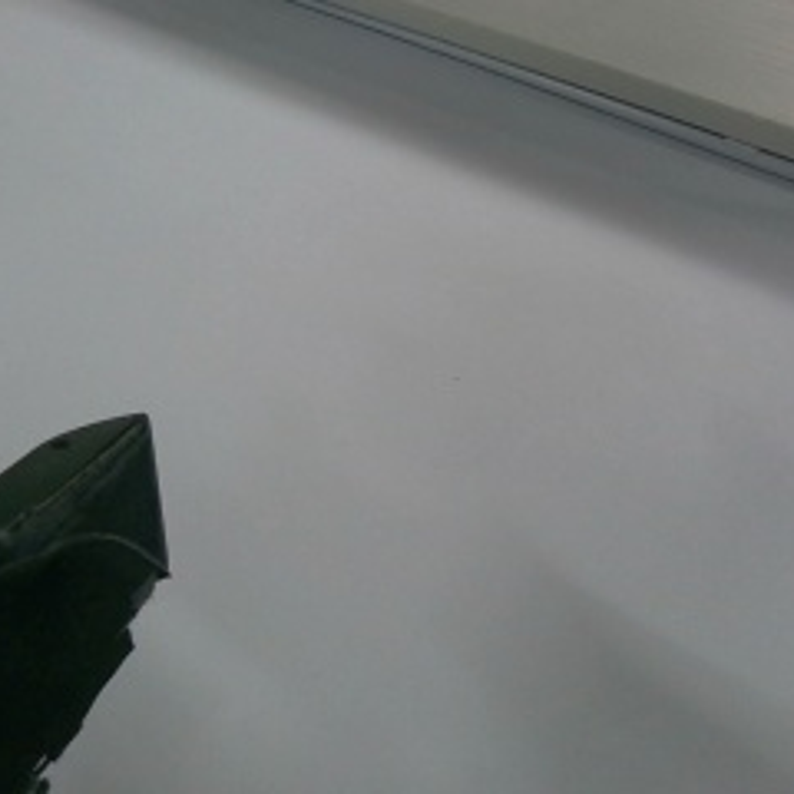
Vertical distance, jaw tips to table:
5 cm
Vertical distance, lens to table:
15 cm
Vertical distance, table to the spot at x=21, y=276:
0 cm
